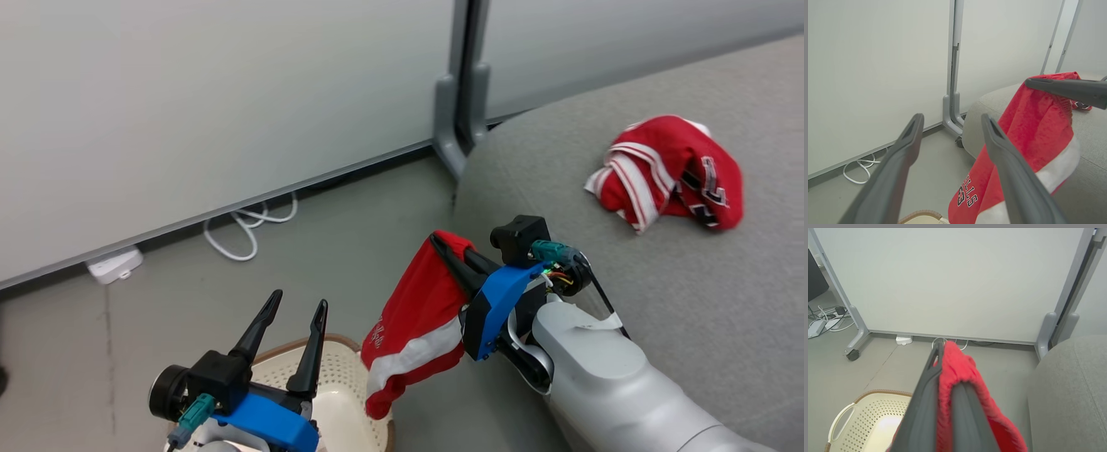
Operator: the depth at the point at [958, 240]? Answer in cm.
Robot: 49.2 cm.
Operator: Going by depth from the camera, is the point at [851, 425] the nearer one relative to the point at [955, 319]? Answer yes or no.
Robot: Yes.
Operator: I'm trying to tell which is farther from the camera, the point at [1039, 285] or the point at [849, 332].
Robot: The point at [849, 332].
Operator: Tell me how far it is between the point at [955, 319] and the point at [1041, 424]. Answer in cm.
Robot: 50.0 cm.
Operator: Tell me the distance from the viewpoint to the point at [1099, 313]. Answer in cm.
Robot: 57.5 cm.
